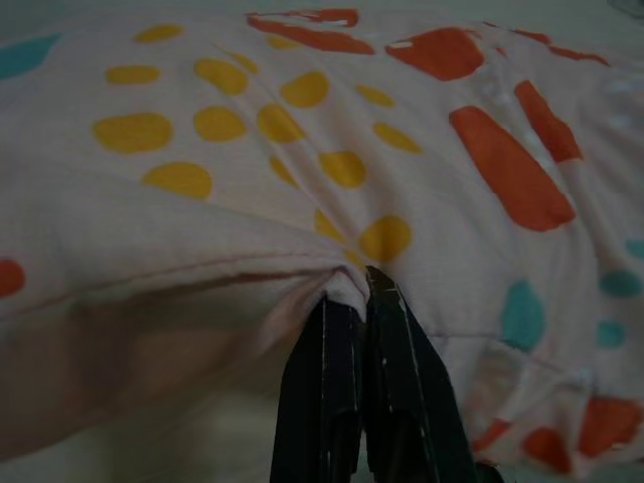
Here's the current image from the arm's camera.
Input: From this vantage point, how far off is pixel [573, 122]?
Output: Looks like 19.8cm.
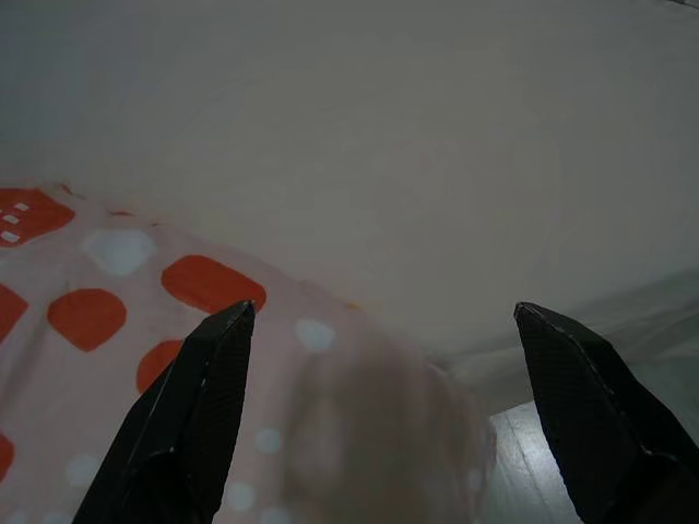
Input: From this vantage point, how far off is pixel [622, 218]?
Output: Looks like 37.8cm.
